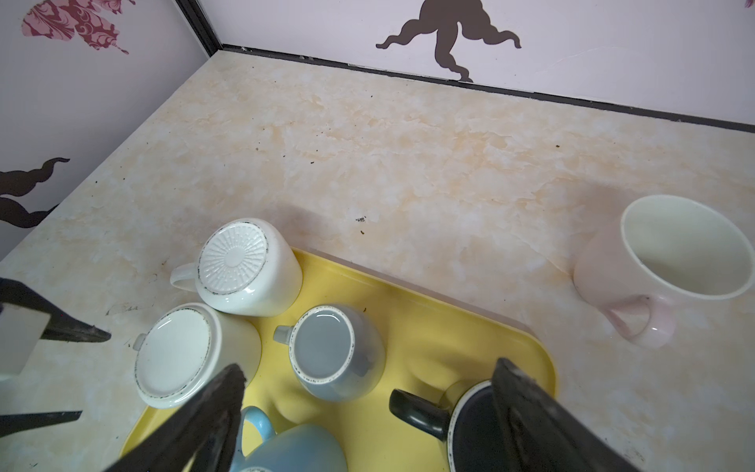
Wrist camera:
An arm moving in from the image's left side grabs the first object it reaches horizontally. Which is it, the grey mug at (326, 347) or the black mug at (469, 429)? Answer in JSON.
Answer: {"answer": "the grey mug"}
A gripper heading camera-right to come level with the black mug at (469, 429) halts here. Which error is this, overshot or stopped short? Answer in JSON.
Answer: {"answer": "stopped short"}
